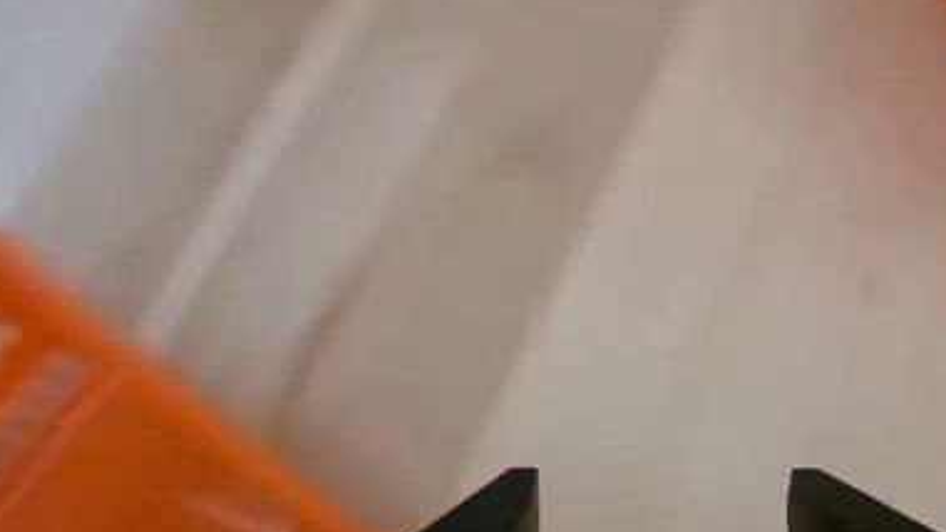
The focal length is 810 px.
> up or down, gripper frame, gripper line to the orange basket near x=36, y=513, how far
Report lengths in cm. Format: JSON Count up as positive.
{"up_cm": -4.6}
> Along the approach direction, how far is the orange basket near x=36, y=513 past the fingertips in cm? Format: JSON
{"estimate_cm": 7.5}
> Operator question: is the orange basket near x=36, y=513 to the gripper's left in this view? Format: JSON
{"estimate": true}
